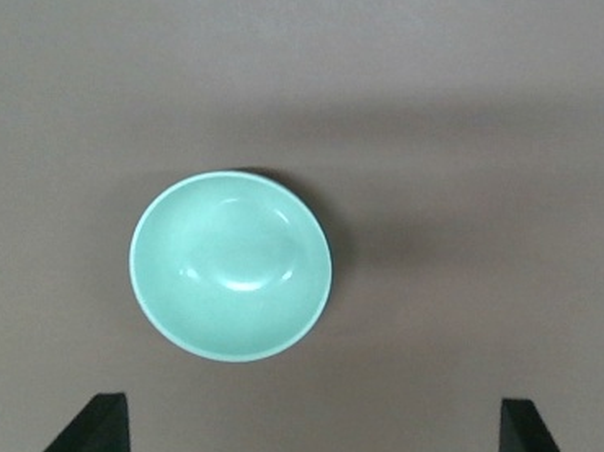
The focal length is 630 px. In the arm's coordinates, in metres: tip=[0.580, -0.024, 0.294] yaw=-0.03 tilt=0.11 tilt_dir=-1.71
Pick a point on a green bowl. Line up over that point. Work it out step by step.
Green bowl: at (230, 265)
Going straight down, the gripper lands at: (347, 171)
Gap right in the image ≈ -0.089 m
Gap up in the image ≈ -0.071 m
Image right, in the arm's axes = (cos(yaw), sin(yaw)) = (cos(-0.03), sin(-0.03)) = (1.000, -0.030)
Image up, in the arm's axes = (-sin(yaw), cos(yaw)) = (0.030, 1.000)
Move = gap right × image right + gap up × image up = -0.089 × (1.000, -0.030) + (-0.071) × (0.030, 1.000) = (-0.091, -0.068) m
New position = tip + move = (0.580, -0.024) + (-0.091, -0.068) = (0.489, -0.092) m
Distance to move = √((-0.091)² + (-0.068)²) = 0.114 m
Already lined up (within 0.02 m)? 0.114 ≥ 0.02, so no
